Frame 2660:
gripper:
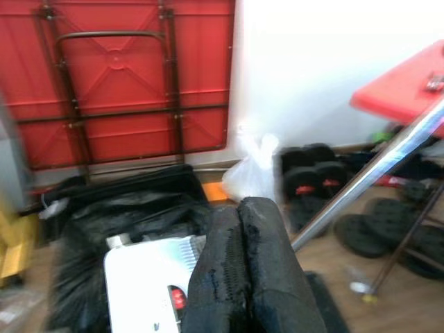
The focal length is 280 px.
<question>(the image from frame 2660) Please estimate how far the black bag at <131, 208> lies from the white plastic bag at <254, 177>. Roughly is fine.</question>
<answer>about 0.56 m</answer>
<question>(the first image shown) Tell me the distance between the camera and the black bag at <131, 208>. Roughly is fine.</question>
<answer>about 0.95 m</answer>
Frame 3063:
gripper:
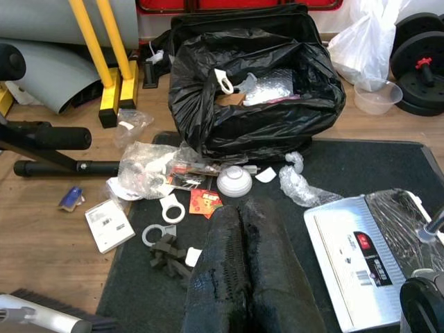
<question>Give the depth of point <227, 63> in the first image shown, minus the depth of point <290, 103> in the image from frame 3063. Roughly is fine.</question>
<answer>0.34 m</answer>
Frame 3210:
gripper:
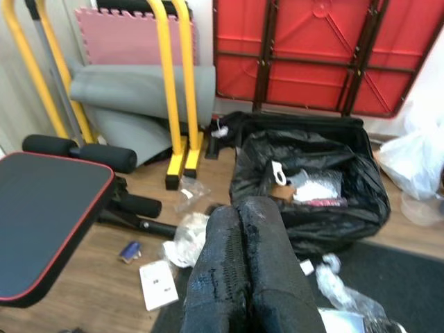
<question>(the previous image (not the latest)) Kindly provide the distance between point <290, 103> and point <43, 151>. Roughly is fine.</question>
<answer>about 0.66 m</answer>
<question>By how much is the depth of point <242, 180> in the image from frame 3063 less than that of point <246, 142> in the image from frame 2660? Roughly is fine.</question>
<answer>0.47 m</answer>
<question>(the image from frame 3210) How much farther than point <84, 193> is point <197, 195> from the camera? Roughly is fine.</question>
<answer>about 0.62 m</answer>
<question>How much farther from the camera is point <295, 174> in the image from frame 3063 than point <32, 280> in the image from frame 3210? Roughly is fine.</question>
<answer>0.40 m</answer>
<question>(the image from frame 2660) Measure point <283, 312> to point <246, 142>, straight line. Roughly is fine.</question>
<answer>about 1.20 m</answer>
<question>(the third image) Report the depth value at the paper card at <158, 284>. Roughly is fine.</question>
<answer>about 0.88 m</answer>
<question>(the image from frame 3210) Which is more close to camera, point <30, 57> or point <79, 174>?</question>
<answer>point <79, 174></answer>
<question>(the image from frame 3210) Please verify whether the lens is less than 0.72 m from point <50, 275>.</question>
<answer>yes</answer>
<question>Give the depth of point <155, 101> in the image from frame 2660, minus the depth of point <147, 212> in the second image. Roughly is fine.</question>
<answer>0.32 m</answer>
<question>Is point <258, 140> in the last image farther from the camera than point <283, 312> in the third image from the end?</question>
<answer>yes</answer>
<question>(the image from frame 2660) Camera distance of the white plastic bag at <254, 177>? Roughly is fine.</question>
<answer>about 1.27 m</answer>
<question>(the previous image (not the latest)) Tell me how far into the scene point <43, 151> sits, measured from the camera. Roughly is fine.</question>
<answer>about 0.71 m</answer>
